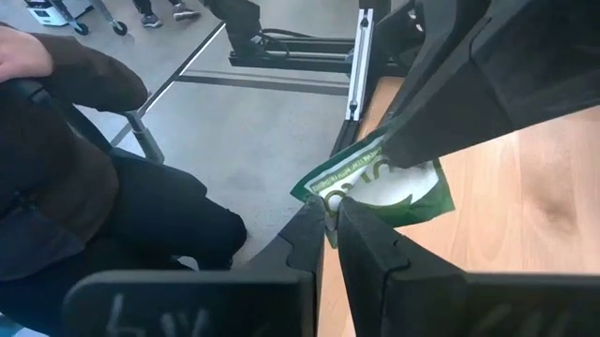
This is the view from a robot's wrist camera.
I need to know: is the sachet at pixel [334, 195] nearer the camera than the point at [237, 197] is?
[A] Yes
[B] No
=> A
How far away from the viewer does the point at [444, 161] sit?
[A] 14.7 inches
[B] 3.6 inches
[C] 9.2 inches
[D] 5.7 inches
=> A
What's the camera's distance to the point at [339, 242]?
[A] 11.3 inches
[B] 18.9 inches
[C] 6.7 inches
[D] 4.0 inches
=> D
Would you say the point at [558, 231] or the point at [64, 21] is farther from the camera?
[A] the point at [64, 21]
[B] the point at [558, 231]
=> A
